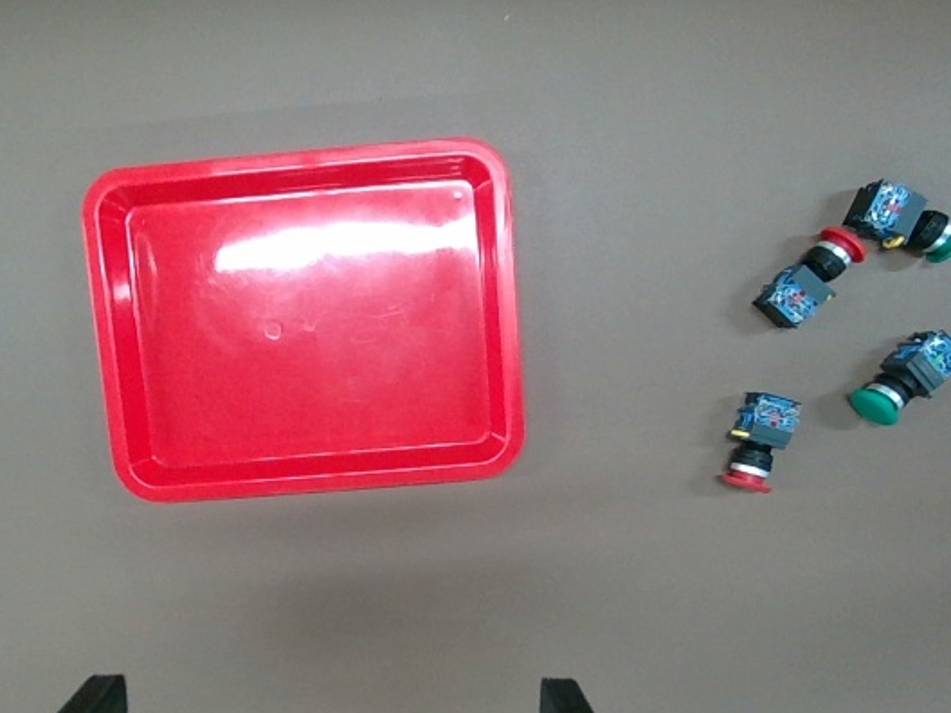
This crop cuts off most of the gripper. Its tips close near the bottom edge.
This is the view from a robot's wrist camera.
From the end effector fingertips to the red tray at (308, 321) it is 436 mm.
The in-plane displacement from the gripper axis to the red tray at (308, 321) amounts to 49 mm left and 114 mm up.
